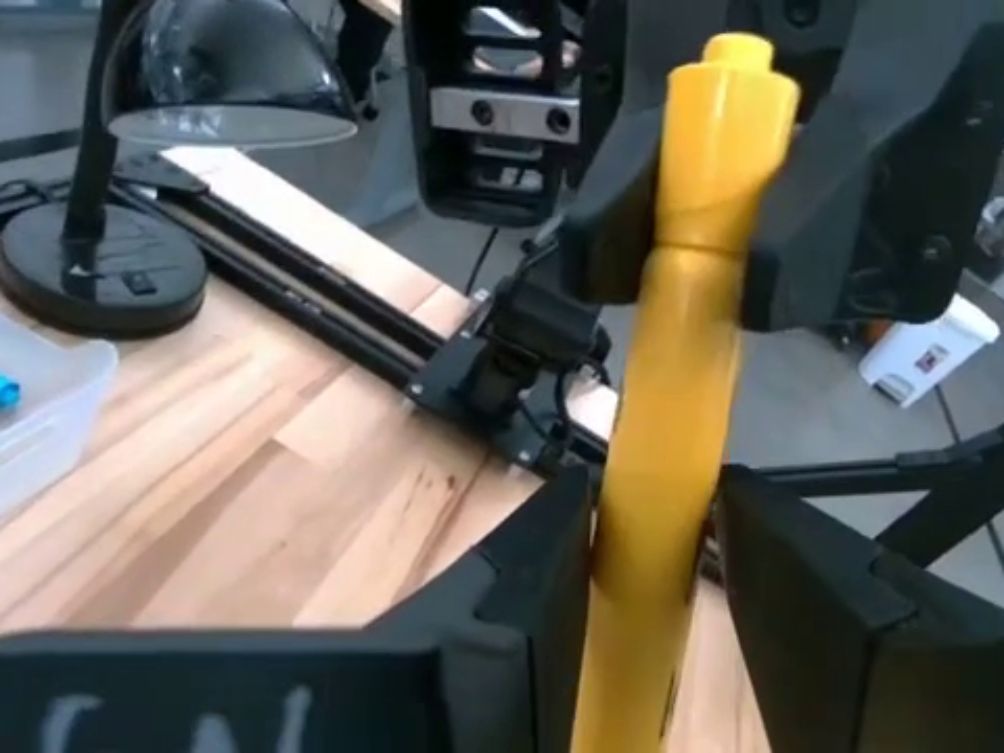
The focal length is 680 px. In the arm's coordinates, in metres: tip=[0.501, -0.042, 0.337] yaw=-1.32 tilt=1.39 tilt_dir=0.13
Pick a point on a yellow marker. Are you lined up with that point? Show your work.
Yellow marker: pixel (728, 97)
Where the gripper would land, going straight down: (660, 501)
Error right in the picture ≈ -0.026 m (measured parallel to the ground, though from here the point appears right of the landing spot)
Error up in the picture ≈ 0.009 m
Picture right, in the arm's axes = (cos(yaw), sin(yaw)) = (cos(-1.32), sin(-1.32)) = (0.248, -0.969)
Picture up, in the arm's axes = (-sin(yaw), cos(yaw)) = (0.969, 0.248)
Move = error right * picture right + error up * picture up = -0.026 * (0.248, -0.969) + 0.009 * (0.969, 0.248) = (0.002, 0.027) m
New position = tip + move = (0.501, -0.042) + (0.002, 0.027) = (0.503, -0.015) m
Distance to move = sqrt(0.002^2 + 0.027^2) = 0.027 m
Lined up (within 0.02 m)? 0.027 >= 0.02, so no
